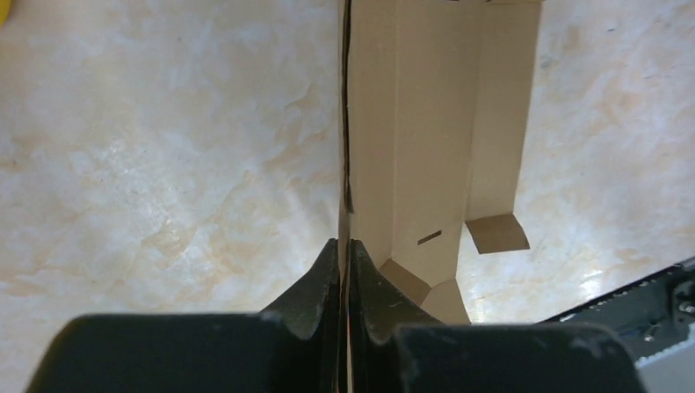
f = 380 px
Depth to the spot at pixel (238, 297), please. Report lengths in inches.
It's roughly 12.6in from the lens.

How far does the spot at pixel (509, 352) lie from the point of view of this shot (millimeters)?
Roughly 31mm from the viewpoint.

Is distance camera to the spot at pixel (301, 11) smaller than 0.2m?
nope

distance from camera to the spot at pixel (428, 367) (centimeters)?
The spot at pixel (428, 367) sits about 3.0cm away.

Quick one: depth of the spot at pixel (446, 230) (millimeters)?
It's about 320mm away.

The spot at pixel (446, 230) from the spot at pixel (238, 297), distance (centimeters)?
About 18.5cm.

